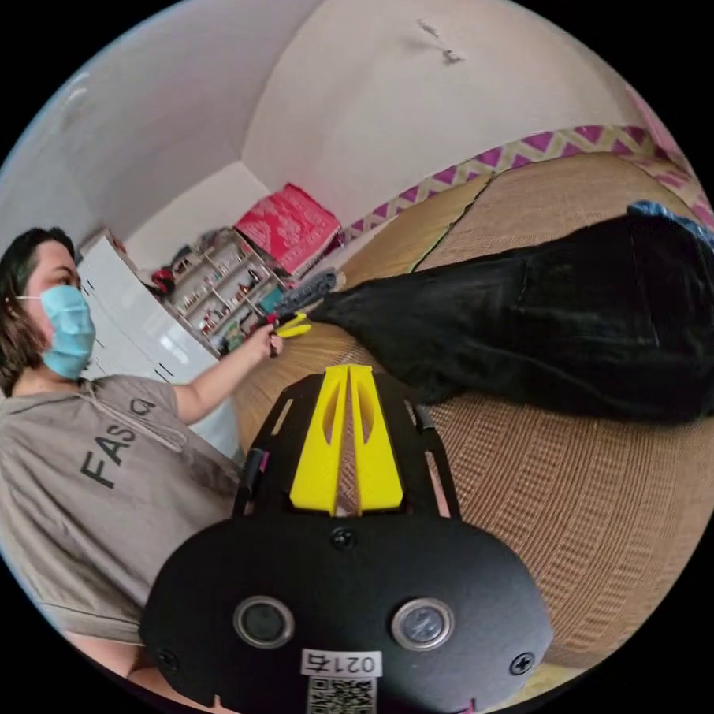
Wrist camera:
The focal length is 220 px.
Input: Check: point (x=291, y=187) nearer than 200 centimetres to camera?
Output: no
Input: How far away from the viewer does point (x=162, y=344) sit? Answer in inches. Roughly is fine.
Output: 86
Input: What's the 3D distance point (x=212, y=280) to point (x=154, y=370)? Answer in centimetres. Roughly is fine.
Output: 158
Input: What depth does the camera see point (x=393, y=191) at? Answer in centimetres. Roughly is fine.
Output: 218
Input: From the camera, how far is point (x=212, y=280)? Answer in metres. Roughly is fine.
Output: 2.93
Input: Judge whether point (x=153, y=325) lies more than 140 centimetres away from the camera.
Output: yes
